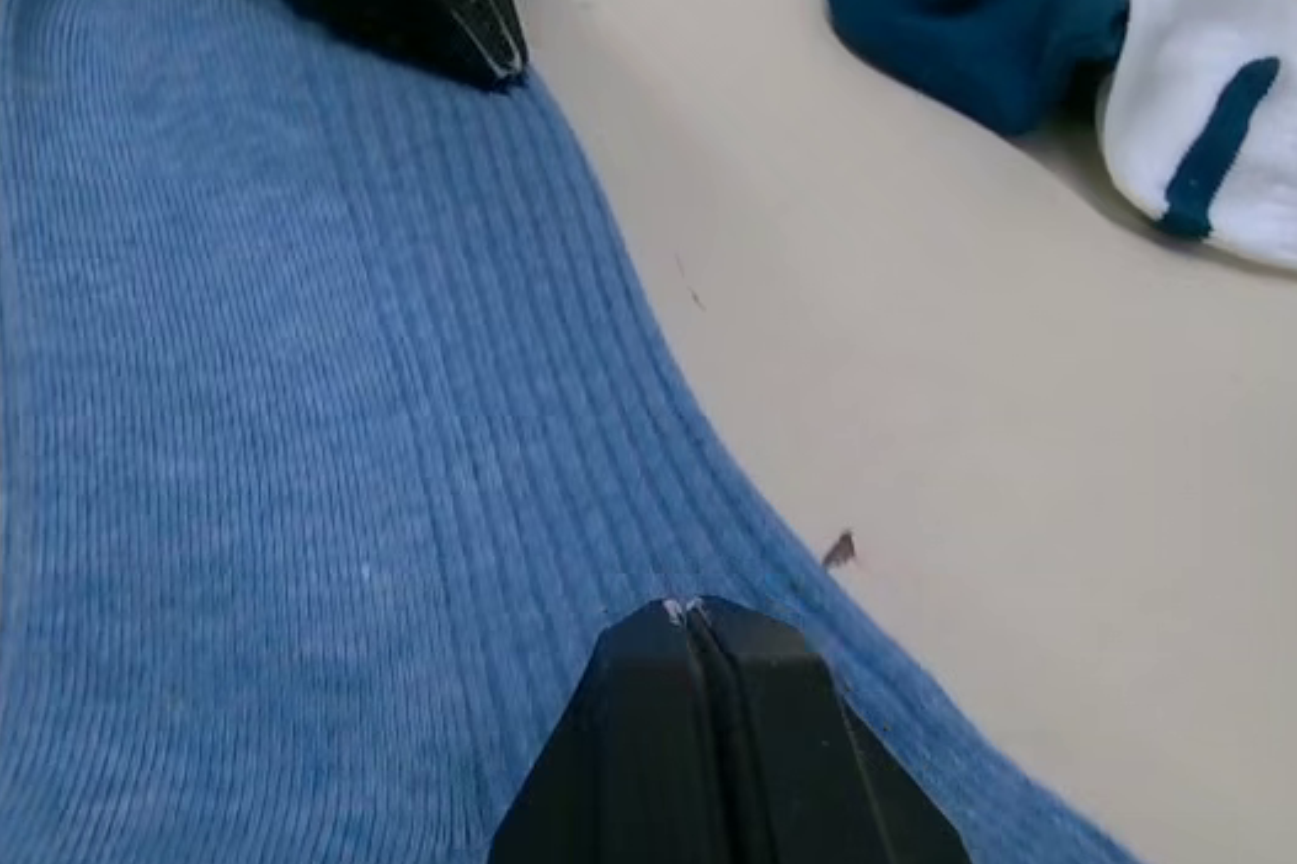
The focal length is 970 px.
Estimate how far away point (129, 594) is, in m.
0.099
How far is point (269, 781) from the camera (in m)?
0.090
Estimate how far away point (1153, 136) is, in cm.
16.3
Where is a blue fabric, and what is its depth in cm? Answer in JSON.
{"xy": [988, 28], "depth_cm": 17.8}
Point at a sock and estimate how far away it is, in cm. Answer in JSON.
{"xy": [1251, 104], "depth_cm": 16.6}
